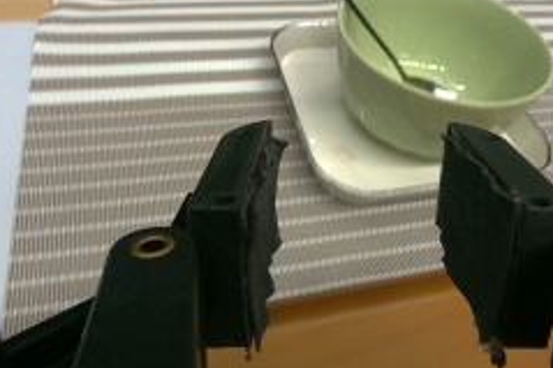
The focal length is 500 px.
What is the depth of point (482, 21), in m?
0.314
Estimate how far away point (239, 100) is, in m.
0.311
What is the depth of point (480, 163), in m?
0.088
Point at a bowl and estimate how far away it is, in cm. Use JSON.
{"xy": [463, 42], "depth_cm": 32.3}
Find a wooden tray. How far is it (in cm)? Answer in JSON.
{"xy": [371, 359], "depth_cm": 20.9}
